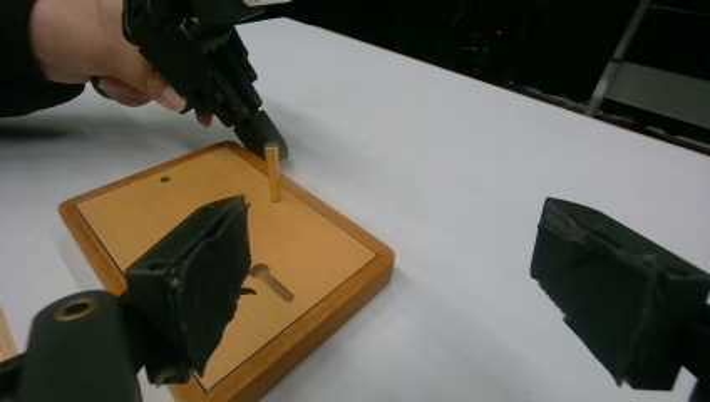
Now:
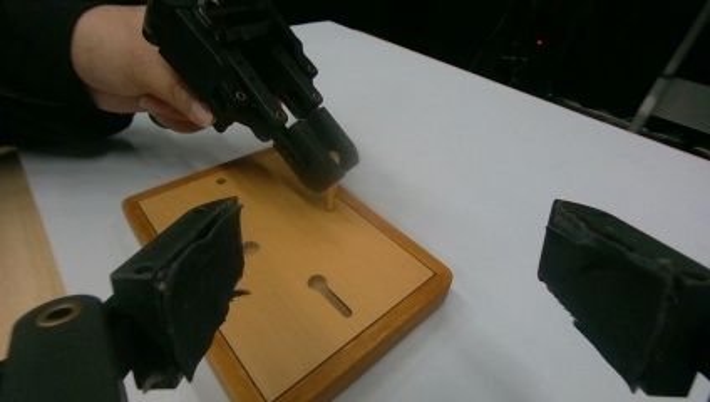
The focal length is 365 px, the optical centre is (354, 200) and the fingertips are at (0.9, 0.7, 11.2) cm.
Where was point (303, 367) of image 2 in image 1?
[243, 353]
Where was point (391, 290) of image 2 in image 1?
[333, 273]
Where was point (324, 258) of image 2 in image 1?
[267, 247]
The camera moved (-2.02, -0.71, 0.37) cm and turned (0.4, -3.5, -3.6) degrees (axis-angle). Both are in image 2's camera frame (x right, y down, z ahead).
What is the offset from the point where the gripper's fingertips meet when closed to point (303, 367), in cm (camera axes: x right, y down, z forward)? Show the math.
Match in image 1: (243, 353)
Lens distortion: small
With the camera's turn undone = (243, 353) rotated by (-0.4, 3.5, 3.6) degrees = (257, 347)
Parallax in x = 257 - 303 = -46 px
Pixels from centre = 257 - 354 = -97 px
Depth = (focal length * move right - pixels from centre * move ahead) / parallax = (365 * (-2.02) - (-97) * 0.37) / (-46) = (-737.3 - (-35.89)) / (-46) = -701.41 / (-46) = 15.2 cm
Right of the camera = (x - centre x) * depth / focal length = (303 - 354) * 15.2 / 365 = -2.1 cm
Down from the camera = (y - centre y) * depth / focal length = (367 - 200) * 15.2 / 365 = 7.0 cm
From the fingertips = (right, down, depth) - fingertips = (-2.1, 7.0, 15.2) - (0.9, 0.7, 11.2) = (-3.0, 6.3, 4.0) cm
Between the fingers? no
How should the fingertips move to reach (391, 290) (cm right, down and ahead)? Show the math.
Match in image 1: (333, 273)
Lens distortion: small
With the camera's turn undone = (333, 273) rotated by (-0.4, 3.5, 3.6) degrees = (351, 275)
Parallax in x = 351 - 391 = -40 px
Pixels from centre = 351 - 354 = -3 px
Depth = (focal length * move right - pixels from centre * move ahead) / parallax = (365 * (-2.02) - (-3) * 0.37) / (-40) = (-737.3 - (-1.11)) / (-40) = -736.19 / (-40) = 18.4 cm
Right of the camera = (x - centre x) * depth / focal length = (391 - 354) * 18.4 / 365 = 1.9 cm
Down from the camera = (y - centre y) * depth / focal length = (290 - 200) * 18.4 / 365 = 4.5 cm
From the fingertips = (right, down, depth) - fingertips = (1.9, 4.5, 18.4) - (0.9, 0.7, 11.2) = (1.0, 3.8, 7.2) cm
Between the fingers? no
